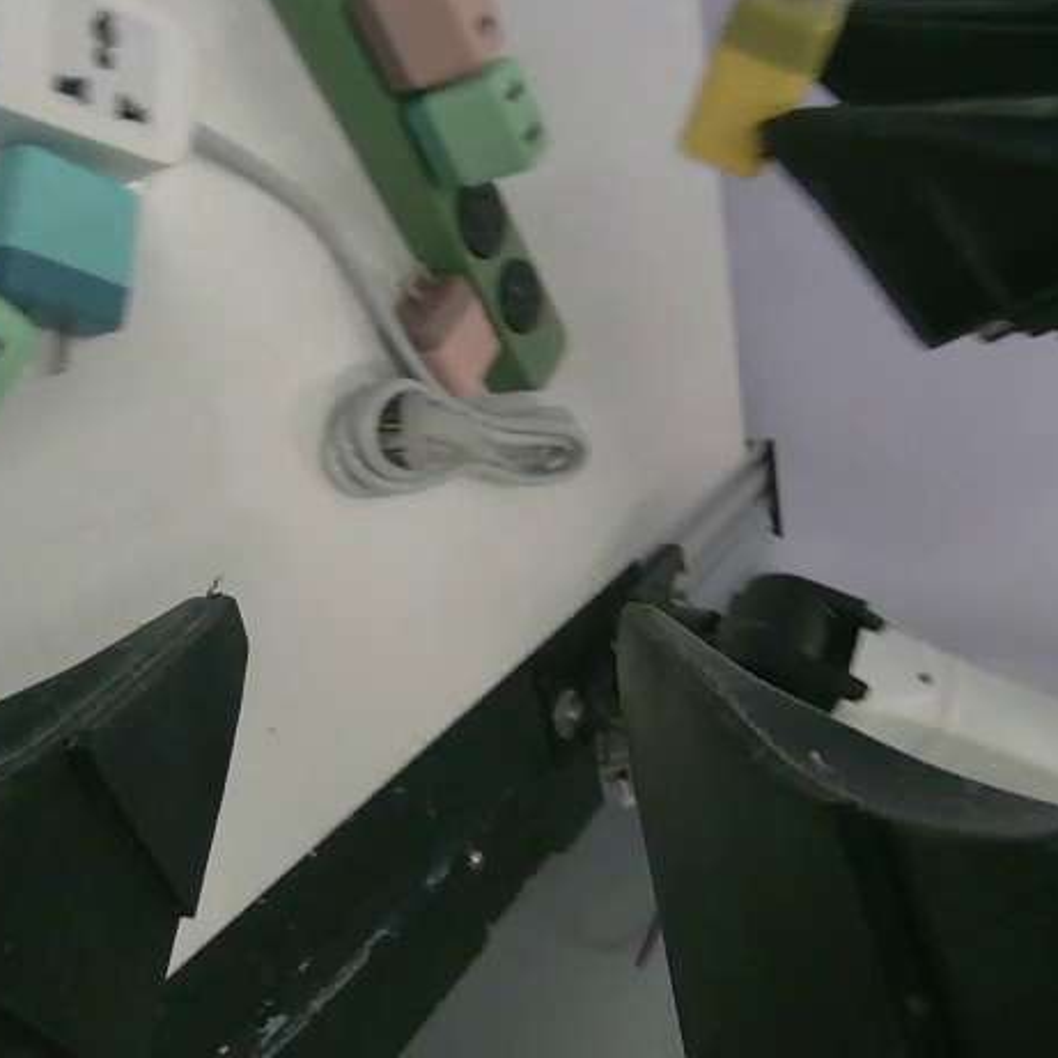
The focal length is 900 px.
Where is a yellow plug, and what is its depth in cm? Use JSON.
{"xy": [783, 26], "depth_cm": 21.9}
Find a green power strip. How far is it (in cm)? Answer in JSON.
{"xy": [457, 230], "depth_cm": 39.9}
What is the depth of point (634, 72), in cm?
57.7
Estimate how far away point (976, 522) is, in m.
0.720
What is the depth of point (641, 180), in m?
0.589
